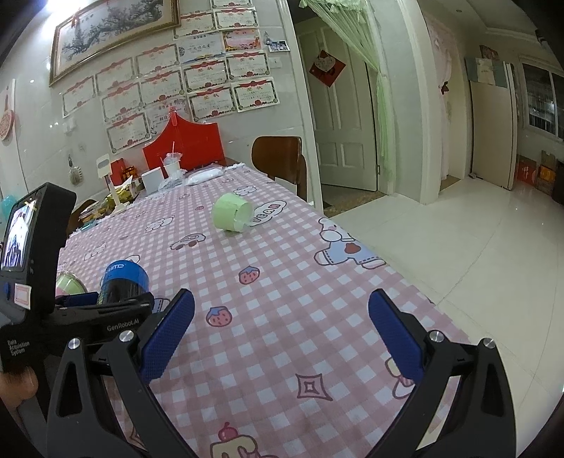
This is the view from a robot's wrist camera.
Pixel <420, 341> and pixel <123, 203>: which one is nearer to the camera? pixel <420, 341>
camera to pixel <251, 48> distance pls
Round it. 1.01 meters
how far away is pixel <127, 96> from the camera in this shot
Round it. 0.85 meters
From the camera, how far is pixel <170, 103>? Round it. 0.99 meters
